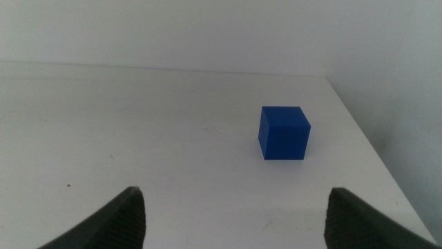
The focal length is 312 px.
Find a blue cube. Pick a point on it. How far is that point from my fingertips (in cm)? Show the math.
Where the fingertips would meet: pixel (238, 207), depth ≈ 11.9 cm
Blue cube: pixel (283, 131), depth ≈ 38.0 cm
Ahead = object depth - fingertip depth = 38.0 - 11.9 = 26.1 cm
Right of the fingertips ≈ 6.9 cm
Down from the fingertips ≈ -2.2 cm
Total distance = √(ahead² + right² + down²) = √(26.1² + 6.9² + (-2.2)²) = 27.1 cm
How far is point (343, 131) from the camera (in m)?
0.485
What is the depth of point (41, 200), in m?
0.317
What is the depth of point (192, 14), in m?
0.599
